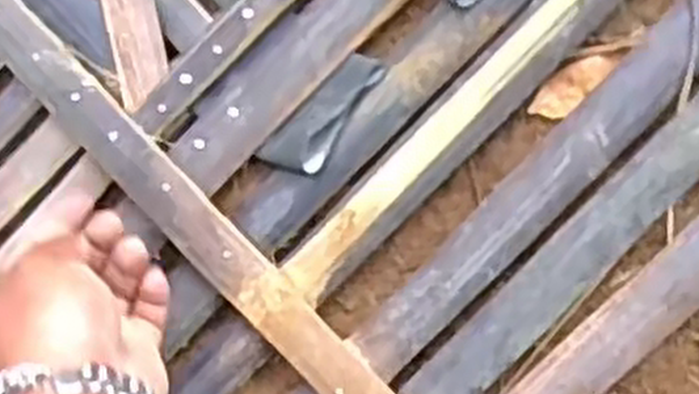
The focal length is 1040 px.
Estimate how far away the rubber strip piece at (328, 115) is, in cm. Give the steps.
Opposite edges: (381, 62), (277, 169)
True span: about 7.9 cm
Apparent span = sqrt((381 - 277)^2 + (169 - 62)^2) = 149 px
Distance from the camera = focal length * true span / apparent span = 1040 * 7.9 / 149 = 55.1 cm
